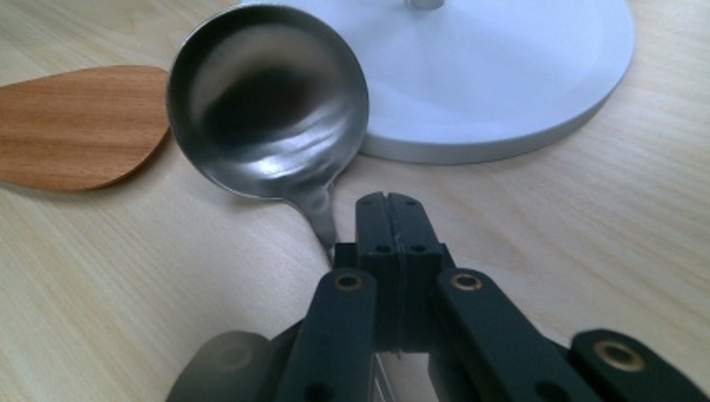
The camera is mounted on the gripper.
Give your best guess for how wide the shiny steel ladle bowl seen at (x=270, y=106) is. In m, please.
It's about 0.068 metres across.
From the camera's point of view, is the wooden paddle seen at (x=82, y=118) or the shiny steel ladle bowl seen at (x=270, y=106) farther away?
The wooden paddle.
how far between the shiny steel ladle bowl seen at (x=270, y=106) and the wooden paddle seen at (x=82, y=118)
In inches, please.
approx 3.9 inches
